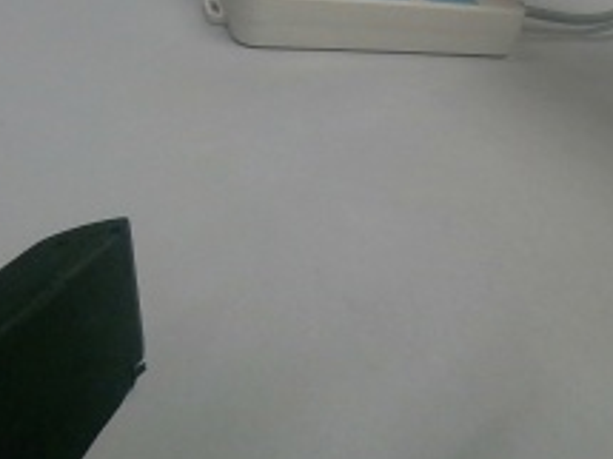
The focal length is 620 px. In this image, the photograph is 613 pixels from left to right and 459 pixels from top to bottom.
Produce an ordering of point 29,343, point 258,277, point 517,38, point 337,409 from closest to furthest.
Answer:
point 29,343
point 337,409
point 258,277
point 517,38

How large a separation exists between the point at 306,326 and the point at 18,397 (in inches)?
5.16

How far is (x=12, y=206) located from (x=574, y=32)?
35.2 cm

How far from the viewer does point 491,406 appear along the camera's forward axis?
7.16 inches

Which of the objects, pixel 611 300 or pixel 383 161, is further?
pixel 383 161

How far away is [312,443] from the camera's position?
0.548 ft

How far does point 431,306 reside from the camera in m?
0.21

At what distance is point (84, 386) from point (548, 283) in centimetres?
18.5

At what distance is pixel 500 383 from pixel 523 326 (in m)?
0.03

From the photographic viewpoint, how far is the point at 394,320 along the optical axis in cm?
20.0

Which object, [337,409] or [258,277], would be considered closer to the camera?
[337,409]

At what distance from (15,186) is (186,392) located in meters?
0.10

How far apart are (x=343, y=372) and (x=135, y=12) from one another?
22.2cm

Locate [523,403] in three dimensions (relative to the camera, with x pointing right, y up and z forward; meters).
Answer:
(0.066, -0.053, 0.184)

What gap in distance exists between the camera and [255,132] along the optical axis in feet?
0.85

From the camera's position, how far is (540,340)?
20.2 centimetres

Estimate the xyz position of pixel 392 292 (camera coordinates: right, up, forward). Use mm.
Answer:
(29, -21, 208)

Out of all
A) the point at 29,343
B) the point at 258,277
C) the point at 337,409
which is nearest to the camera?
the point at 29,343

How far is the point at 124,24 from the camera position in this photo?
307mm

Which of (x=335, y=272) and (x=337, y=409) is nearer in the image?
(x=337, y=409)

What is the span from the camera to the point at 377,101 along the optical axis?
29.2 centimetres

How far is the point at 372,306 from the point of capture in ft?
0.67

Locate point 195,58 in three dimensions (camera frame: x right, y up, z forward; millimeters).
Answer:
(-51, 80, 294)
